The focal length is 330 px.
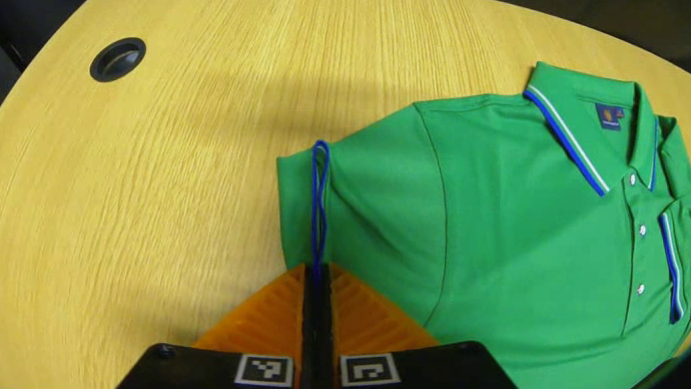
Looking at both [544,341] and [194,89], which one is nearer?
[544,341]

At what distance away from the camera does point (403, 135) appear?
0.615ft

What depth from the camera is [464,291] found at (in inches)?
6.16

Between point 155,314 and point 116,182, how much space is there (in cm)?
9.4

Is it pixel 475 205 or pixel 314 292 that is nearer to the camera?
pixel 314 292

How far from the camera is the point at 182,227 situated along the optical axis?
16.0 centimetres

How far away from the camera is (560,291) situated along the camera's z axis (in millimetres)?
153

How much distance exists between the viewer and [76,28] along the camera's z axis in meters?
0.204

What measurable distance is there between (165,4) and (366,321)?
1.072 feet

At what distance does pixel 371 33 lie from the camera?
0.217 metres

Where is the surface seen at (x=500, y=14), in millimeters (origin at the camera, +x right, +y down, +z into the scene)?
(158, -189, 240)

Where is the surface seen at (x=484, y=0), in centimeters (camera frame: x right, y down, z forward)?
(14.8, -21.3, 24.7)

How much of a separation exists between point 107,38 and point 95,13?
76mm

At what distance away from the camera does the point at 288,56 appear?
0.204 m

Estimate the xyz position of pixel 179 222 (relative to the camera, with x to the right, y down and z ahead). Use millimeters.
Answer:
(-90, 21, 161)

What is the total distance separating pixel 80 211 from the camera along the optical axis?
6.05 inches

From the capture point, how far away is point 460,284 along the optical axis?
0.519ft

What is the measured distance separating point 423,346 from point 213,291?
109 mm

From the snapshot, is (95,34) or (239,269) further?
(95,34)

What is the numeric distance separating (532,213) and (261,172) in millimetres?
162

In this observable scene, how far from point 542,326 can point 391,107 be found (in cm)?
18.2
